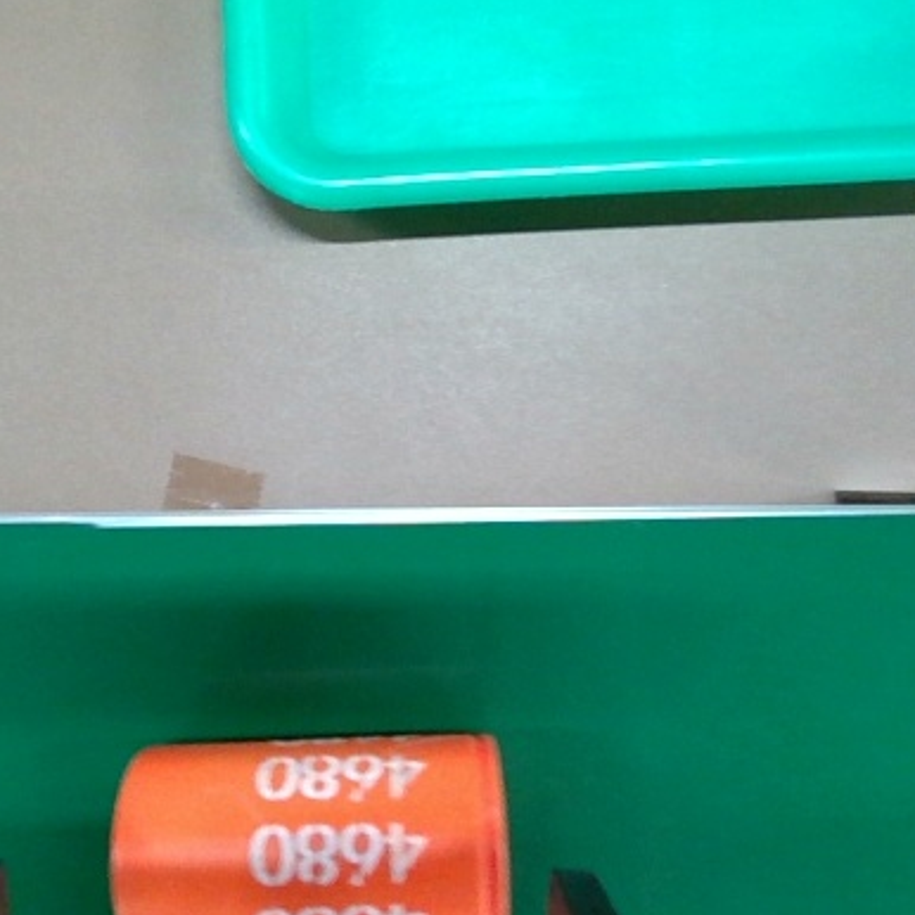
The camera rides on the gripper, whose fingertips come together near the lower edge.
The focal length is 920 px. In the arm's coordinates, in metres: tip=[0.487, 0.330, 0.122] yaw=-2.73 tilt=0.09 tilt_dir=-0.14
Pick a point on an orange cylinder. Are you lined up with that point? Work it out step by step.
Orange cylinder: pixel (306, 847)
Spot straight below the gripper: (295, 865)
Gap right in the picture ≈ 0.002 m
Gap up in the picture ≈ 0.004 m
Picture right, in the arm's axes = (cos(yaw), sin(yaw)) = (cos(-2.73), sin(-2.73)) = (-0.916, -0.400)
Picture up, in the arm's axes = (-sin(yaw), cos(yaw)) = (0.400, -0.916)
Move = gap right × picture right + gap up × picture up = 0.002 × (-0.916, -0.400) + 0.004 × (0.400, -0.916) = (0.000, -0.004) m
Goal = tip + move = (0.487, 0.330) + (0.000, -0.004) = (0.487, 0.326) m
Distance to move = √(0.000² + (-0.004)²) = 0.004 m
Lined up (within 0.02 m)? 0.004 < 0.02, so yes
